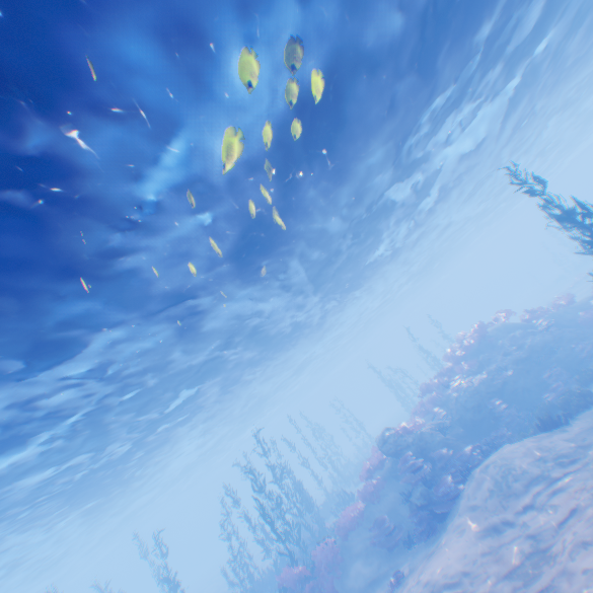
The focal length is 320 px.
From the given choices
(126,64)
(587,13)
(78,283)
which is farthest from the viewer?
(587,13)

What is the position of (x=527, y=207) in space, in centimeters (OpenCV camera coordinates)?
(4799, -1853, 6833)

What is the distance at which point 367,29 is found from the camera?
27.3 ft

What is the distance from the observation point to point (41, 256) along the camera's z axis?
7275 millimetres

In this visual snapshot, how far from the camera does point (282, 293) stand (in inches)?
718

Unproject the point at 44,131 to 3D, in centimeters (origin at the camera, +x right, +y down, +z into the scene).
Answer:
(-435, -285, 557)

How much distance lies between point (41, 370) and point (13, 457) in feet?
20.8

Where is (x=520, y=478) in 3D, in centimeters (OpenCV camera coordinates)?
(701, 571, 1017)

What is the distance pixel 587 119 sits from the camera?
118 feet

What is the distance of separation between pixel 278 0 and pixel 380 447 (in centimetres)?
1823

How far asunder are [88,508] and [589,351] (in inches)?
1504

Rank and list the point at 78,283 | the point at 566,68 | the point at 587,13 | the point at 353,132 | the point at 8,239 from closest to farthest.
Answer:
1. the point at 8,239
2. the point at 78,283
3. the point at 353,132
4. the point at 587,13
5. the point at 566,68

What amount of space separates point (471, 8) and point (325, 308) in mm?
19639

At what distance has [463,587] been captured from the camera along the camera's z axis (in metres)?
8.17

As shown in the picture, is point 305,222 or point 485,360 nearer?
point 305,222

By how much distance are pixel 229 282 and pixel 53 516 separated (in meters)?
23.9

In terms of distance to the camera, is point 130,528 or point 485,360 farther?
point 130,528

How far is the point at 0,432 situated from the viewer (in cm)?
1129

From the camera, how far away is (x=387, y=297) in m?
42.9

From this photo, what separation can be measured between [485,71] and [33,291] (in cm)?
1801

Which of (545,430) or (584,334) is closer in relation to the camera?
(545,430)

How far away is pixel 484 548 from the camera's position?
353 inches

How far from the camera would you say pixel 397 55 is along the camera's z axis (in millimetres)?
9722
